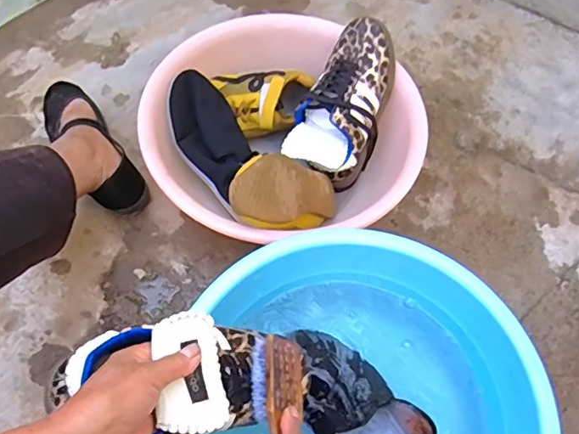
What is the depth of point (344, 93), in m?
0.680
